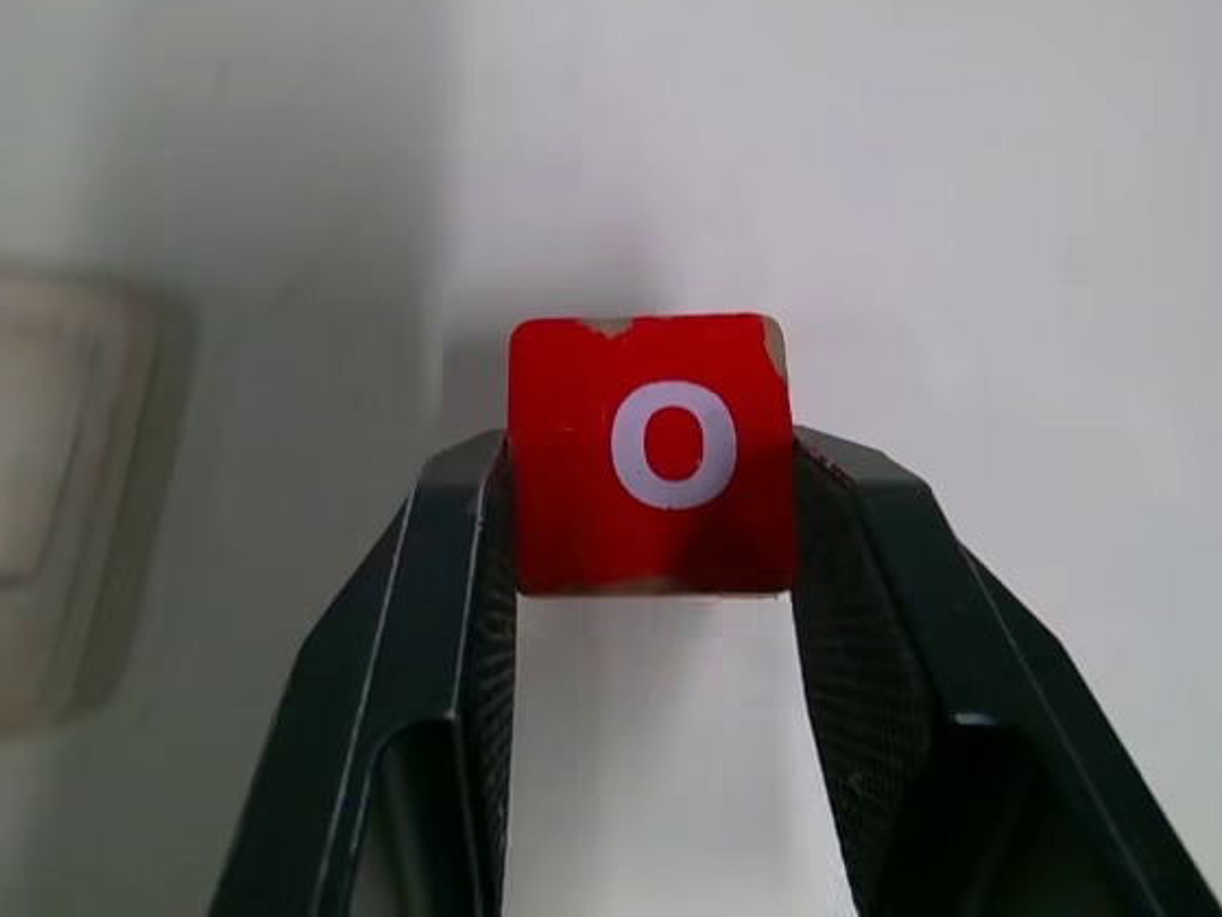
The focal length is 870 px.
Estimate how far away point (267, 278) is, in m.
0.13
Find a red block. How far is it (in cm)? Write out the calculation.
Pixel: (653, 437)
Edge pixels: (649, 317), (655, 590)
Size in pixels = √((655 − 649)² + (590 − 317)²) = 273 px
Physical size ≈ 3.0 cm
Depth = focal length × physical size ÷ size in pixels = 870 × 3.0 ÷ 273 = 9.6 cm
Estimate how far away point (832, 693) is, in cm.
7.9
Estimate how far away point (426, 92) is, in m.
0.14
